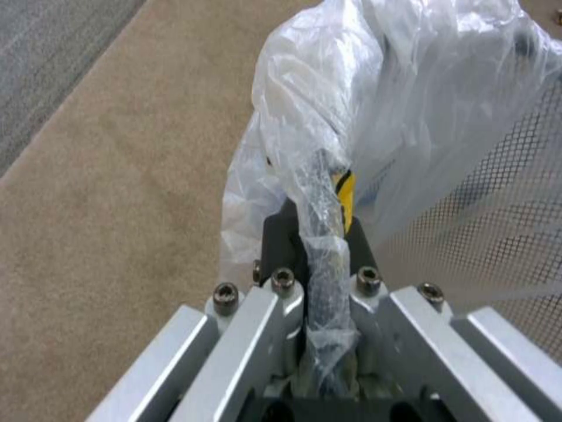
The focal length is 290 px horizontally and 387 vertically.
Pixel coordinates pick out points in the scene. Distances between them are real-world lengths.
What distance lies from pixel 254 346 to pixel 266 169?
0.077 m

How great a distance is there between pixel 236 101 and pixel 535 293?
481 millimetres

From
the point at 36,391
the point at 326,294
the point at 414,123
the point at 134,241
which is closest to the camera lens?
the point at 326,294

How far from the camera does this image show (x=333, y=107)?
0.328 ft

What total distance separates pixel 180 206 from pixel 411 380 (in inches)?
16.22

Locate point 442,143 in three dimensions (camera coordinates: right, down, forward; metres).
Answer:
(0.096, -0.031, 0.168)

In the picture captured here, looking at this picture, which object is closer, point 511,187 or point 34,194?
point 511,187

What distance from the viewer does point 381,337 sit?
0.290ft

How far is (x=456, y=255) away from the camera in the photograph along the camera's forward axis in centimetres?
21.9

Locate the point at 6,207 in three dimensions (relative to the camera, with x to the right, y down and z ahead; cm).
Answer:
(-39.0, -0.5, 39.5)

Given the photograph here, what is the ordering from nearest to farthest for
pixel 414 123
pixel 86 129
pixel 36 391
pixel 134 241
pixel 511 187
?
pixel 414 123 → pixel 511 187 → pixel 36 391 → pixel 134 241 → pixel 86 129

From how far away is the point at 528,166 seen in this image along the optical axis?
0.174m

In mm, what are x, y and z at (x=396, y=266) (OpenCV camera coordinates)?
(99, 35, 245)

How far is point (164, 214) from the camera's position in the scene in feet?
1.410

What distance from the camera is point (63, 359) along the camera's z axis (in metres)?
0.335

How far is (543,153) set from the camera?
0.167 meters

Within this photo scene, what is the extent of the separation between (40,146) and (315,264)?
52.9 cm

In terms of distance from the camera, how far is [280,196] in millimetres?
134

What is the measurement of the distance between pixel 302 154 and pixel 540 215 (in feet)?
0.586

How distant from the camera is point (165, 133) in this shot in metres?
0.489

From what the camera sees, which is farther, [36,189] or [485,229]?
[36,189]

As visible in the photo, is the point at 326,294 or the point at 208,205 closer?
the point at 326,294

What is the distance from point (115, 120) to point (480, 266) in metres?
0.535
